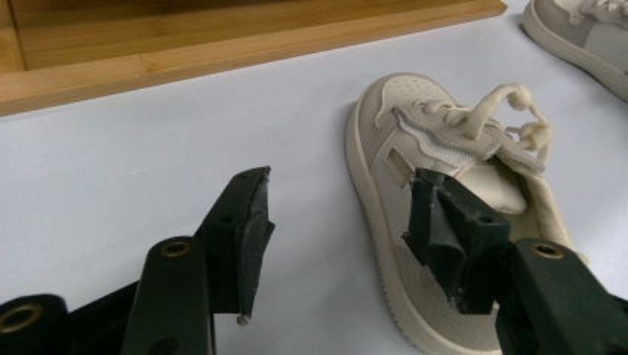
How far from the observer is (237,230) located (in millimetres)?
71

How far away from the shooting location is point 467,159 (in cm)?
11.2

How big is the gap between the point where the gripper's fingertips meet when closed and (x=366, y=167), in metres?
0.06

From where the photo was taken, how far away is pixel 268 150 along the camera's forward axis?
19.0 cm

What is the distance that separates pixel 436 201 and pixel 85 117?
186mm

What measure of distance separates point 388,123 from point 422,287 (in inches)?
3.25

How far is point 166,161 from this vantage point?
17.1 centimetres

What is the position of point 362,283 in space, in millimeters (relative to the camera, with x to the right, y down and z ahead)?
(24, 52, 158)

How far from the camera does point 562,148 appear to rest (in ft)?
0.83

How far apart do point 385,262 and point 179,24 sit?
0.21 meters

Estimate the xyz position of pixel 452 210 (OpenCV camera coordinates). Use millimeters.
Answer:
(35, 8, 82)

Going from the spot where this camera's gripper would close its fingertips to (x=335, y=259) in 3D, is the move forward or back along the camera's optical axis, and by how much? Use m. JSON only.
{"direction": "forward", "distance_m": 0.048}

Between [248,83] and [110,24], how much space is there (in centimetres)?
10.0

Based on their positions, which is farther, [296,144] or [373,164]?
[296,144]

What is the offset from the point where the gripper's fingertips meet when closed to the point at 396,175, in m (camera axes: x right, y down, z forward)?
(0.026, -0.009, 0.027)

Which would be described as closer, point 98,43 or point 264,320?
point 264,320

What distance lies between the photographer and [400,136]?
15.0 cm

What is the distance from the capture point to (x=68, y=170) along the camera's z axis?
15.7 cm

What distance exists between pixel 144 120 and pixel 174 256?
5.63 inches

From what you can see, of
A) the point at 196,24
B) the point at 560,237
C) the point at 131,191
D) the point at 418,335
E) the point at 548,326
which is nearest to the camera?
the point at 548,326

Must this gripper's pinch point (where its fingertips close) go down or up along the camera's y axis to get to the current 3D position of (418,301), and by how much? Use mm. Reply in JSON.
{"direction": "down", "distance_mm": 37}

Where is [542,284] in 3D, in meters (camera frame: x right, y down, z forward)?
(0.043, 0.020, 0.060)

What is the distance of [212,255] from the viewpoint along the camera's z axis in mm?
73

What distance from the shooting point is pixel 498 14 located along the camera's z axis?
1.197ft

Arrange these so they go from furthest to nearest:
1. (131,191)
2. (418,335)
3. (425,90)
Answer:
(425,90)
(131,191)
(418,335)

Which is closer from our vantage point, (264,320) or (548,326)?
(548,326)

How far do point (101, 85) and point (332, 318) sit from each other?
17.8 centimetres
